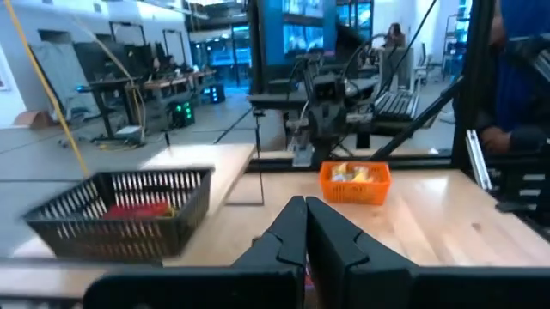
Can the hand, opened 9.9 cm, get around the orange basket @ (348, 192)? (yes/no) no
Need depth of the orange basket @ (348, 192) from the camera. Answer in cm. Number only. 61.0
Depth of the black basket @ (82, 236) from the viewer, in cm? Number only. 25.4
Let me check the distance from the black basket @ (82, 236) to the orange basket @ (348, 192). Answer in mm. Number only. 489
